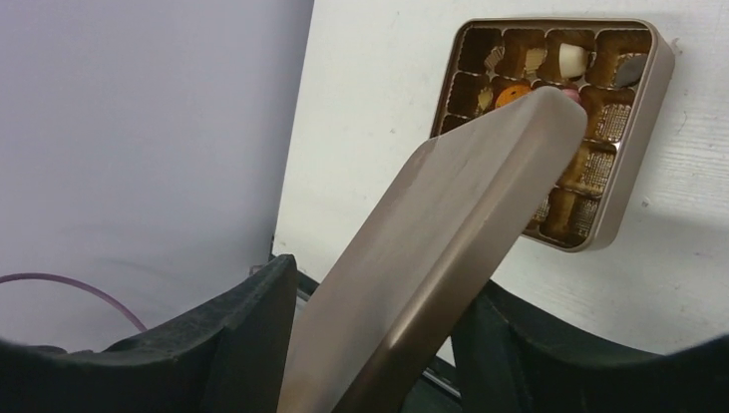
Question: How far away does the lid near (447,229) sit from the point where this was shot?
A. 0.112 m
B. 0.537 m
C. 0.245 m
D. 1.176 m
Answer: A

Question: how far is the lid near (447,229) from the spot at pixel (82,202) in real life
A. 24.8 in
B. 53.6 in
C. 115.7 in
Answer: A

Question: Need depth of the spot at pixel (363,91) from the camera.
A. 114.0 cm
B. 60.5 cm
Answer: B

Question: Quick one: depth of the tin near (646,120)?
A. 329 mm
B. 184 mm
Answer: A

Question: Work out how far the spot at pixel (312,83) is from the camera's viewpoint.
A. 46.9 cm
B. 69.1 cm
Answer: B

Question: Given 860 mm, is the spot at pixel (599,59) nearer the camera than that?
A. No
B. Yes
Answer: B

